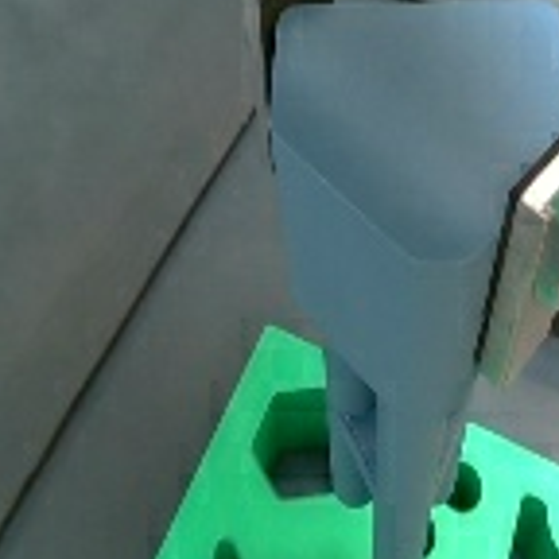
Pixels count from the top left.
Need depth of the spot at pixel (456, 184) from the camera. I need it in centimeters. 12 cm
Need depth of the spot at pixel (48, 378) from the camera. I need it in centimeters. 37 cm
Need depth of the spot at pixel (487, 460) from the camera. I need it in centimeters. 30 cm
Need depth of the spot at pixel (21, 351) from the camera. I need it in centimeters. 36 cm
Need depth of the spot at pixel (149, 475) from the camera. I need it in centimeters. 36 cm
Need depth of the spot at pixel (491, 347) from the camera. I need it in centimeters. 13 cm
